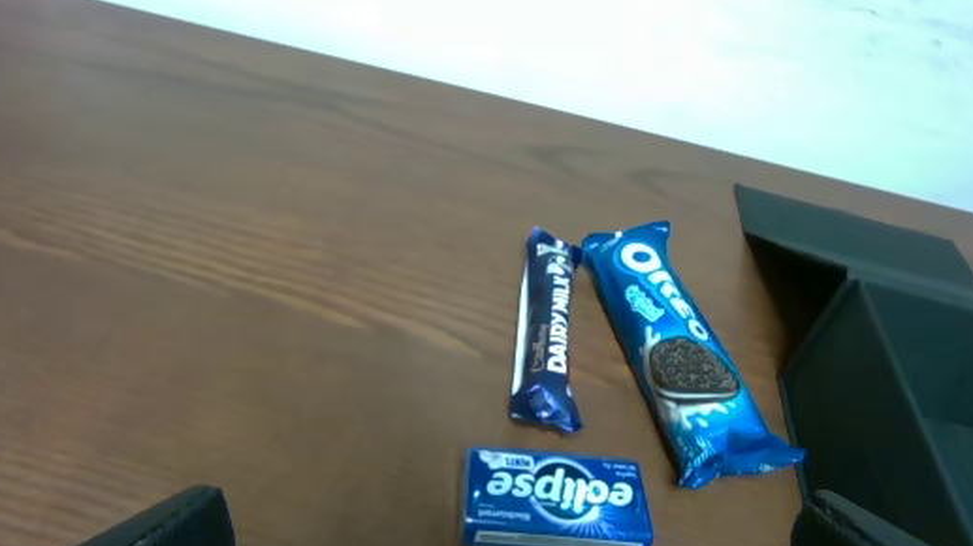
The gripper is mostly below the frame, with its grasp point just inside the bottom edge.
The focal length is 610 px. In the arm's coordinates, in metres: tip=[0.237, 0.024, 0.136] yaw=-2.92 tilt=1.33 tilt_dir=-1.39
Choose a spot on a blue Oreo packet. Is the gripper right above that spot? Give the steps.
Blue Oreo packet: pixel (721, 443)
Where the gripper would land: below the image
Gap right in the image ≈ 0.119 m
Gap up in the image ≈ 0.118 m
Image right, in the arm's axes = (cos(yaw), sin(yaw)) = (cos(-2.92), sin(-2.92)) = (-0.976, -0.220)
Image up, in the arm's axes = (-sin(yaw), cos(yaw)) = (0.220, -0.976)
Move = gap right * image right + gap up * image up = 0.119 * (-0.976, -0.220) + 0.118 * (0.220, -0.976) = (-0.090, -0.141) m
Target = tip + move = (0.237, 0.024) + (-0.090, -0.141) = (0.147, -0.117) m
Length of the move = sqrt((-0.090)^2 + (-0.141)^2) = 0.167 m
Lined up (within 0.02 m)? 0.167 >= 0.02, so no
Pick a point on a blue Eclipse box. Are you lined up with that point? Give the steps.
Blue Eclipse box: pixel (559, 503)
Where the gripper would land: below the image
Gap right in the image ≈ 0.046 m
Gap up in the image ≈ 0.086 m
Image right, in the arm's axes = (cos(yaw), sin(yaw)) = (cos(-2.92), sin(-2.92)) = (-0.976, -0.220)
Image up, in the arm's axes = (-sin(yaw), cos(yaw)) = (0.220, -0.976)
Move = gap right * image right + gap up * image up = 0.046 * (-0.976, -0.220) + 0.086 * (0.220, -0.976) = (-0.026, -0.094) m
Target = tip + move = (0.237, 0.024) + (-0.026, -0.094) = (0.211, -0.070) m
Length of the move = sqrt((-0.026)^2 + (-0.094)^2) = 0.098 m
Lined up (within 0.02 m)? 0.098 >= 0.02, so no
